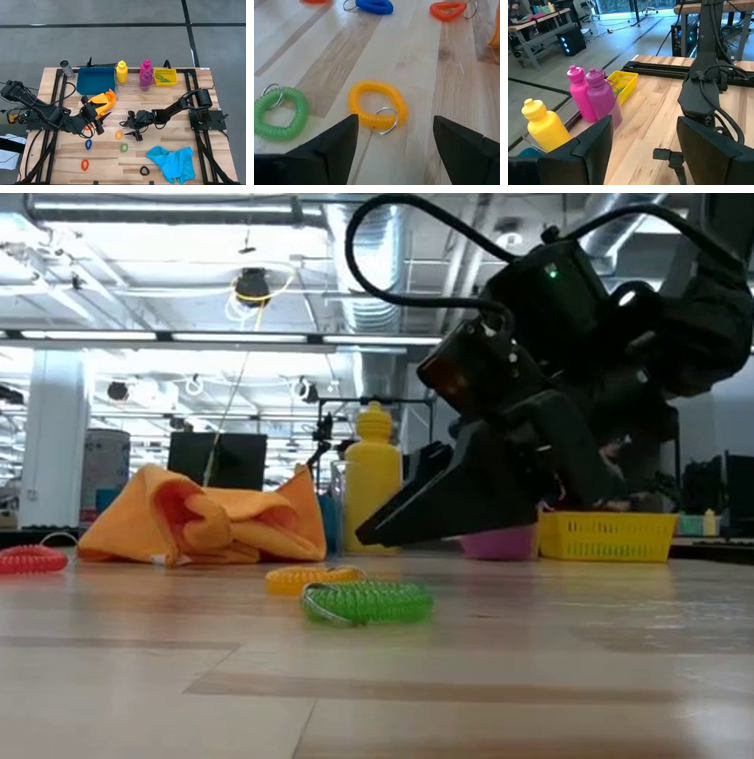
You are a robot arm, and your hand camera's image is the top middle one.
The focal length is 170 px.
depth of the point at x=343, y=41:
21.6 centimetres
distance from camera to the point at x=256, y=65:
18.9 centimetres
foreground pick, the point at x=474, y=147 vs the point at x=410, y=56:
the point at x=474, y=147
the point at x=429, y=127 z distance from camera:
13.6 centimetres
further back: the point at x=262, y=72 or the point at x=441, y=114:
the point at x=262, y=72
the point at x=410, y=56 to the point at x=343, y=41 straight line:
8.9 centimetres
